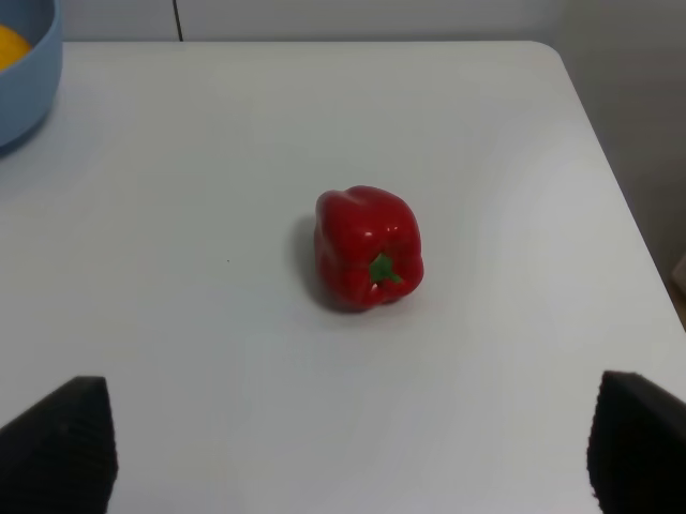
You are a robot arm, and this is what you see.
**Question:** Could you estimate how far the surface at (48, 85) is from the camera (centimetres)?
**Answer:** Approximately 50.8 cm

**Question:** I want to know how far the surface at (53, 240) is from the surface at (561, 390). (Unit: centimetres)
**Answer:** Approximately 37.1 cm

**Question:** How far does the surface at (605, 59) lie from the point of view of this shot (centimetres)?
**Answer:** Approximately 72.9 cm

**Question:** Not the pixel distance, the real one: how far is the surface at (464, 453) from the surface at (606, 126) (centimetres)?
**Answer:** Approximately 57.7 cm

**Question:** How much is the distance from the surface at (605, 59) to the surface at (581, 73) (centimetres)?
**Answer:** Approximately 2.8 cm

